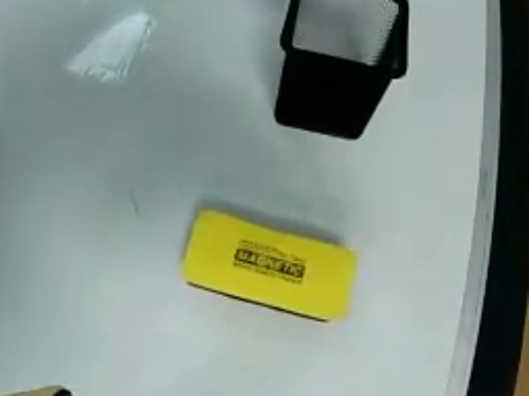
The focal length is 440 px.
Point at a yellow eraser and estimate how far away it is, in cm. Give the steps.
Pixel: (241, 260)
Edge pixels: (190, 244), (351, 290)
Size in pixels = √((351 − 190)² + (290 − 244)²) = 167 px
Physical size ≈ 10.8 cm
Distance from the camera = focal length × physical size ÷ size in pixels = 440 × 10.8 ÷ 167 = 28.5 cm
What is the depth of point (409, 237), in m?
0.33
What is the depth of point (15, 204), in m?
0.28
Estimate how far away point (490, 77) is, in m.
0.40
